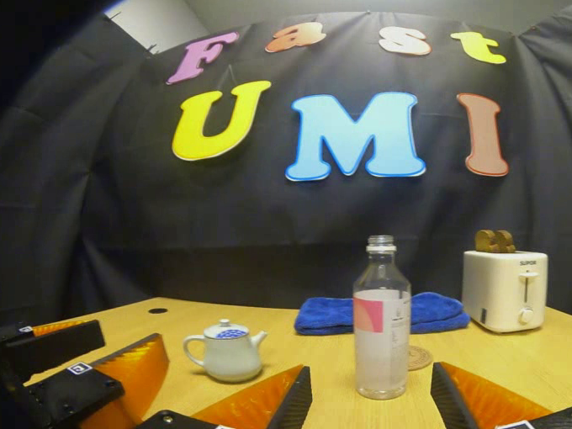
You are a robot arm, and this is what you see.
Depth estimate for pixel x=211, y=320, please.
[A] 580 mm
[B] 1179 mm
[A] 580 mm
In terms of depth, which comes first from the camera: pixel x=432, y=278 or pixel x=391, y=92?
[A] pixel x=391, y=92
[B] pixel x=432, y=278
[B] pixel x=432, y=278
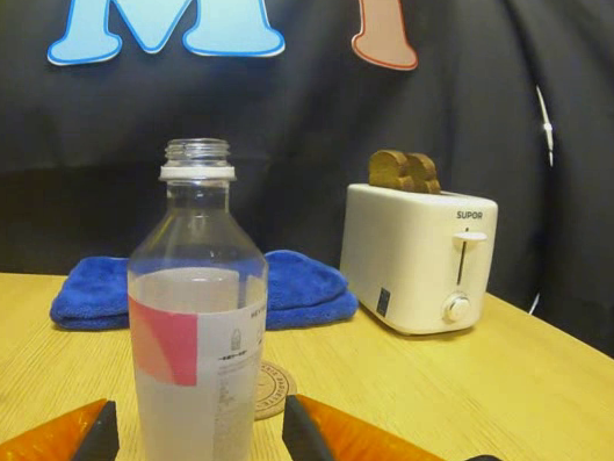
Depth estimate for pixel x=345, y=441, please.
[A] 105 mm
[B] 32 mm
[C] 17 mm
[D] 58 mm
[A] 105 mm
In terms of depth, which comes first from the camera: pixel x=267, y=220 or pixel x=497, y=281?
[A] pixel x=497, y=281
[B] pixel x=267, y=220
[B] pixel x=267, y=220
